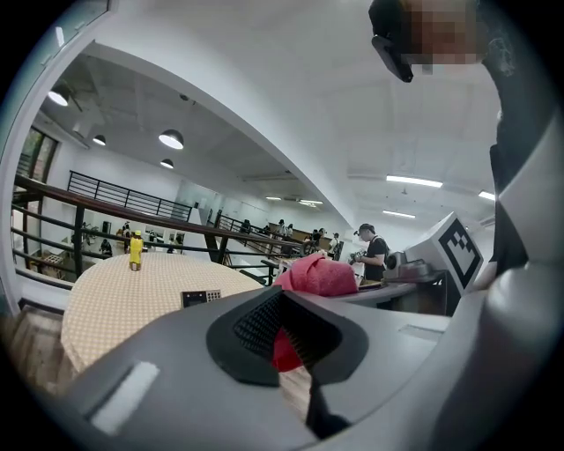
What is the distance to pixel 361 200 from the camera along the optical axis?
19.040 ft

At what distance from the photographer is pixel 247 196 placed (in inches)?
322.21

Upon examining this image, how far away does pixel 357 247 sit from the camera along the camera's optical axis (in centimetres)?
594.4

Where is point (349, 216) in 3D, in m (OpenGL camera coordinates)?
(2.881, 0.273, -5.334)

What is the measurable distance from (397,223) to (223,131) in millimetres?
8218

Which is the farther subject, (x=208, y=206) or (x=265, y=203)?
(x=265, y=203)

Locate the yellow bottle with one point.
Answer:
(135, 250)

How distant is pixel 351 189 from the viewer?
16.943 feet

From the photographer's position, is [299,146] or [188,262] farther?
[299,146]

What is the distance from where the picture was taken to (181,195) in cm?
574.3

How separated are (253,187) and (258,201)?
1.015 m

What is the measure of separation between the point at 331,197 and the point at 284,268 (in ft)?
8.065

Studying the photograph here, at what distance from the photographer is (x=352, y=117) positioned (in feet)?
7.229

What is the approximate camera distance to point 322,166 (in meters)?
2.956

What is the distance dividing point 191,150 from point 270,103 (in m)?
5.543

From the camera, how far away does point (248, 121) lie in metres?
1.300

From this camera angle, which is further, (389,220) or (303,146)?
(389,220)

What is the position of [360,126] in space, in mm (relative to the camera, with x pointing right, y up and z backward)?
(1766, 2165, -2337)
